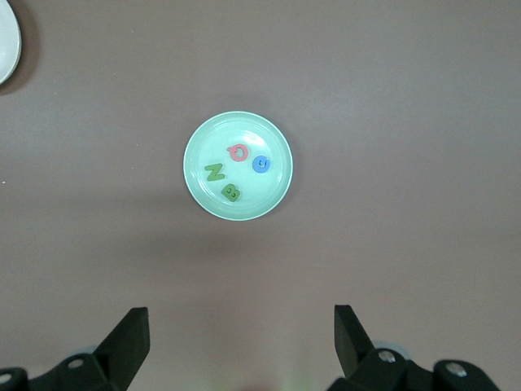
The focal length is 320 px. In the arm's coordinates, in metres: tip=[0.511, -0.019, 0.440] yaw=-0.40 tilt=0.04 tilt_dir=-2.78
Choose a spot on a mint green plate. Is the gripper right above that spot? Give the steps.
Mint green plate: at (238, 164)
Spot straight below the gripper: (261, 194)
Error right in the image: about -0.043 m
Error up in the image: about 0.057 m
Image right, in the arm's axes = (cos(yaw), sin(yaw)) = (cos(-0.40), sin(-0.40)) = (0.921, -0.389)
Image up, in the arm's axes = (-sin(yaw), cos(yaw)) = (0.389, 0.921)
Move = error right * image right + error up * image up = -0.043 * (0.921, -0.389) + 0.057 * (0.389, 0.921) = (-0.017, 0.069) m
New position = tip + move = (0.511, -0.019) + (-0.017, 0.069) = (0.494, 0.050) m
Length of the move = sqrt((-0.017)^2 + 0.069^2) = 0.071 m
Lined up (within 0.02 m)? 0.071 >= 0.02, so no
